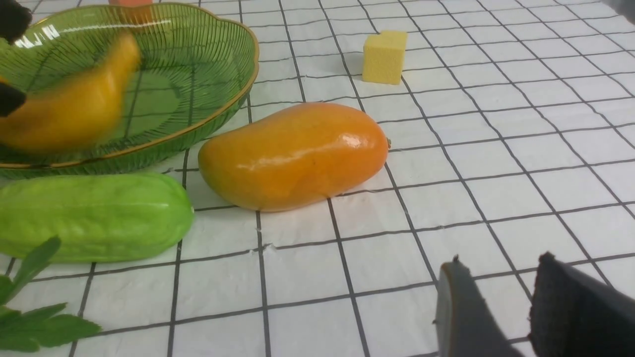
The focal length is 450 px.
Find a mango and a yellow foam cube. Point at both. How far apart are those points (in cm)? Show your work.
Mango: pixel (293, 153), depth ≈ 26.7 cm
Yellow foam cube: pixel (384, 55), depth ≈ 40.1 cm
Difference in the image plane ≈ 12.0 cm
Depth difference = 40.1 − 26.7 = 13.4 cm
Total distance = √(difference in the image plane² + depth difference²) = √(12.0² + 13.4²) = 18.0 cm
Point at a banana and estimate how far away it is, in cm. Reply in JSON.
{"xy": [69, 109], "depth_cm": 31.6}
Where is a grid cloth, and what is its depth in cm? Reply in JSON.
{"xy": [446, 163], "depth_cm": 33.3}
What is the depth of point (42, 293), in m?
0.248
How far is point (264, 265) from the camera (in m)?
0.262
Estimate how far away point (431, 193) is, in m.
0.308
